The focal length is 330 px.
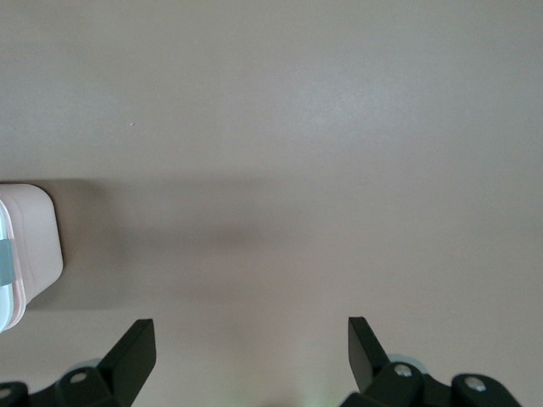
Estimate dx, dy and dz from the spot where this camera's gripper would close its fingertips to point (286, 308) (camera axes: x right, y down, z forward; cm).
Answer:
(3.5, 14.0, 46.9)

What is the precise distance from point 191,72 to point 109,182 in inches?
9.79

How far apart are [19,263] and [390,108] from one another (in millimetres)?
636

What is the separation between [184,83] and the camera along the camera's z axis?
1.817 ft

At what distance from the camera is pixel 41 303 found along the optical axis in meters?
0.66

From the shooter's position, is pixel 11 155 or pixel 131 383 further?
pixel 11 155

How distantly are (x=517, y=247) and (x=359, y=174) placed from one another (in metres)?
0.32

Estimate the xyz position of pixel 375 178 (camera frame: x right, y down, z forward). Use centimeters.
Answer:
(17.7, -4.6, 57.1)

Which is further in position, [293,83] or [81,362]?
[81,362]

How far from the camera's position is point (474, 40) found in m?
0.52

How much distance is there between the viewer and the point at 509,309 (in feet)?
2.00

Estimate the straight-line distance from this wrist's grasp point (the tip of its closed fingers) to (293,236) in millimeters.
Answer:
439

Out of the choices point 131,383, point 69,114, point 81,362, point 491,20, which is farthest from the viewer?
point 81,362

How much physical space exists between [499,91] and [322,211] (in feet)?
1.14

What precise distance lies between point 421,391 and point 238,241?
1.714ft

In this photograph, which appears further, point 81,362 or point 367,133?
point 81,362

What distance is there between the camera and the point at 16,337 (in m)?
0.68

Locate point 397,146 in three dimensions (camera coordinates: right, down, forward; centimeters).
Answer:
(21.1, -10.0, 55.8)

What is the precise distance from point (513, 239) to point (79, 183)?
0.79 metres

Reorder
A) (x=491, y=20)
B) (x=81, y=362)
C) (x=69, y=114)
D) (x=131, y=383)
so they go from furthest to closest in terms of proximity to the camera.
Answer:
1. (x=81, y=362)
2. (x=69, y=114)
3. (x=491, y=20)
4. (x=131, y=383)

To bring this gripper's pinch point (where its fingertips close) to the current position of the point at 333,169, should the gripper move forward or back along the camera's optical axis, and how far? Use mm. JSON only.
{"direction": "forward", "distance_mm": 408}

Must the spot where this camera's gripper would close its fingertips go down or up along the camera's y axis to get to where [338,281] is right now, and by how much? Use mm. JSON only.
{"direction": "down", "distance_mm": 85}

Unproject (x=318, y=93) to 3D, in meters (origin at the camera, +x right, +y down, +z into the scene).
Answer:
(0.075, -0.185, 0.546)

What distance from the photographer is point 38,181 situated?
0.60 meters

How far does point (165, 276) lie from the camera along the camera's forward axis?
0.63 metres

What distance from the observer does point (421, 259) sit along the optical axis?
0.60 metres

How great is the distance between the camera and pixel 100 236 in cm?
62.0
